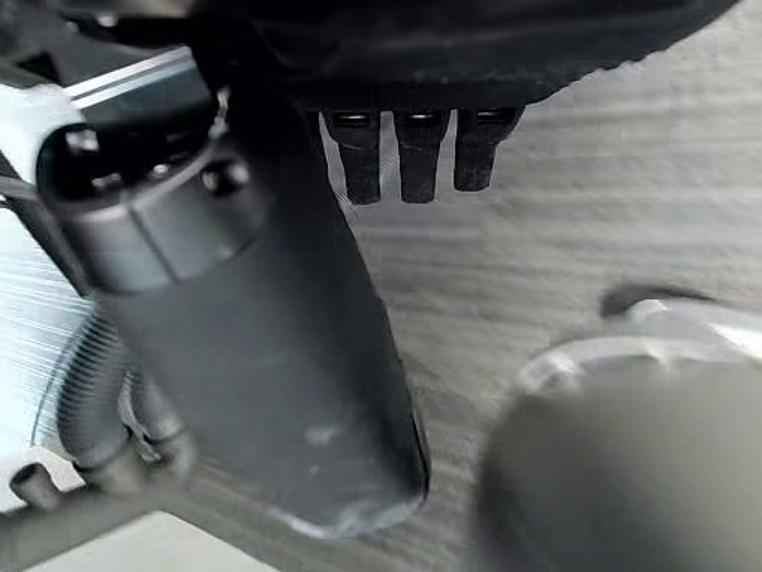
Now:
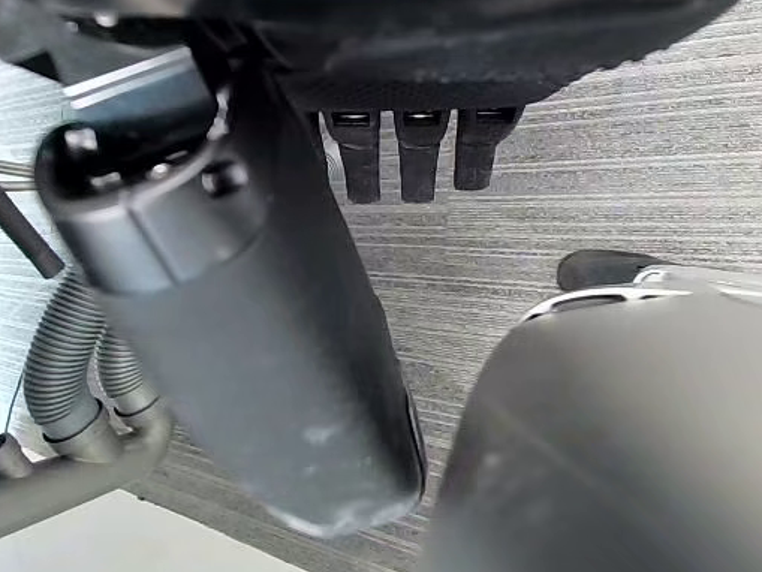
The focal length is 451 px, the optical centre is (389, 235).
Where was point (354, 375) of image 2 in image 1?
on the gripper
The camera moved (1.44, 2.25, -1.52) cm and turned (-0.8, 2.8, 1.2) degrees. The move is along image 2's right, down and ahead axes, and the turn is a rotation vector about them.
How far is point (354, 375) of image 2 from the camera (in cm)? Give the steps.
In image 1: it moves with the camera, so can't triangulate
Depth by eye: about 7.9 cm
